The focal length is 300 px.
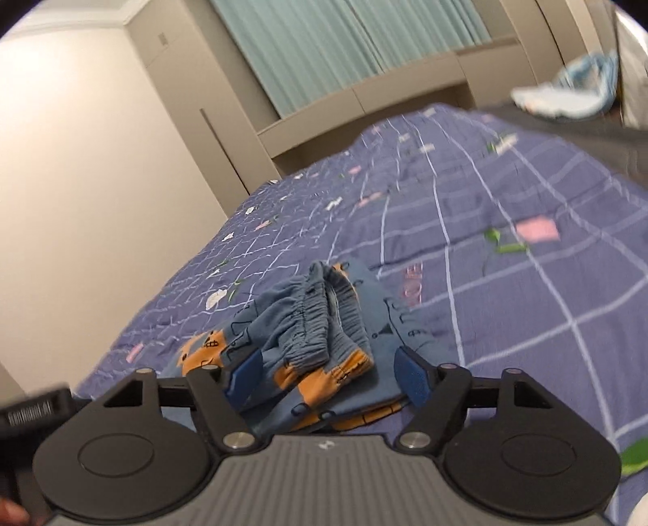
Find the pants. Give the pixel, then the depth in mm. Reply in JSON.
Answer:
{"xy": [316, 340], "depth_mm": 142}

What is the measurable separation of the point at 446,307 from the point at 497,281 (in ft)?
0.137

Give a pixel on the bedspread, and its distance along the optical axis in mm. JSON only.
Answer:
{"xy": [506, 283], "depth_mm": 178}

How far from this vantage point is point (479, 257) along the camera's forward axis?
0.219 meters

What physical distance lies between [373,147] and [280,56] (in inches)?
65.60

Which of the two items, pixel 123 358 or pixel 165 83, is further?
pixel 165 83

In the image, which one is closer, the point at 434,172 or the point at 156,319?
the point at 434,172

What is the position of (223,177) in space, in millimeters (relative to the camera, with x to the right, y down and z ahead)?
(-754, -748, 1992)

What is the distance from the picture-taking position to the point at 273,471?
47 millimetres

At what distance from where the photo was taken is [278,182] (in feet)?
4.508

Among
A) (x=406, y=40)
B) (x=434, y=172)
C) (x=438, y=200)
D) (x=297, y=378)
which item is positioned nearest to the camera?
(x=297, y=378)

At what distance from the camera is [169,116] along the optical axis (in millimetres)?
1772

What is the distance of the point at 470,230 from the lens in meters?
0.261

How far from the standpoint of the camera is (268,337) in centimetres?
16.4

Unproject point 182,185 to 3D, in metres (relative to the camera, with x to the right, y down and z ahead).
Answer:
(-0.995, -0.649, 1.818)

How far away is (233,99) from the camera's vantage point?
165.7 centimetres

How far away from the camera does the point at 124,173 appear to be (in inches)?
55.21

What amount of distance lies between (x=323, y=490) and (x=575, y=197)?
1.038 feet

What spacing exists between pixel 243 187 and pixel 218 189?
8.52 inches
